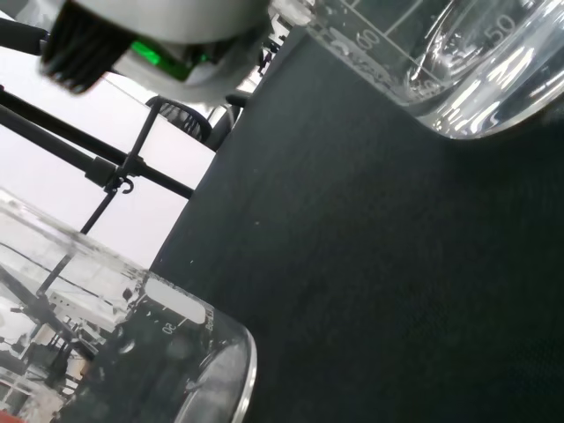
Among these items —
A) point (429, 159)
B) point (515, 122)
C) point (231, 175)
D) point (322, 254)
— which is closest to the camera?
point (515, 122)

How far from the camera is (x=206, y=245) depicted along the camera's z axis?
335mm

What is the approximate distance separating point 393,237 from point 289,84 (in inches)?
11.62

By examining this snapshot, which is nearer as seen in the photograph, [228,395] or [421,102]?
[421,102]

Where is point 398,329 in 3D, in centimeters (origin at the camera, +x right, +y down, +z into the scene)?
(2.4, 2.5, 11.3)

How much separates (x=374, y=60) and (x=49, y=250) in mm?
98

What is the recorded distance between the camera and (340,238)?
16.6 centimetres

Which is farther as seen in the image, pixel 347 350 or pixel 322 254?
pixel 322 254

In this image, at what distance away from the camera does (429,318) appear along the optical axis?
107mm

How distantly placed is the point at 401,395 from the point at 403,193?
0.198 feet

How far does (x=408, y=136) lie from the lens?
0.540 ft

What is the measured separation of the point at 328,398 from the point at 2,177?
177.0 cm

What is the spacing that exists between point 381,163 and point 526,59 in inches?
2.77

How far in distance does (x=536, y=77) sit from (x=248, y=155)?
0.974 feet

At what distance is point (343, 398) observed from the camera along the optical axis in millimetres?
117

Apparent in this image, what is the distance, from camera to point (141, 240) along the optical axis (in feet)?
6.149

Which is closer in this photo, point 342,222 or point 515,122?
point 515,122

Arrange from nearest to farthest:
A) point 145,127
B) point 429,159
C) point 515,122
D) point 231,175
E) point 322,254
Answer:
point 515,122, point 429,159, point 322,254, point 231,175, point 145,127

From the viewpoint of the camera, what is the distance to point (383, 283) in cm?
12.9

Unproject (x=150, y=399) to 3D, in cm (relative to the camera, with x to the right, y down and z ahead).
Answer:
(-3.6, 5.0, 14.4)

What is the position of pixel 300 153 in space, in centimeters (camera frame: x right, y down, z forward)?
(0.8, -2.9, 26.4)

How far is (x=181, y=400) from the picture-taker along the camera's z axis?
0.484 ft

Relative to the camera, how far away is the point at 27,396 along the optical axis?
0.439 ft
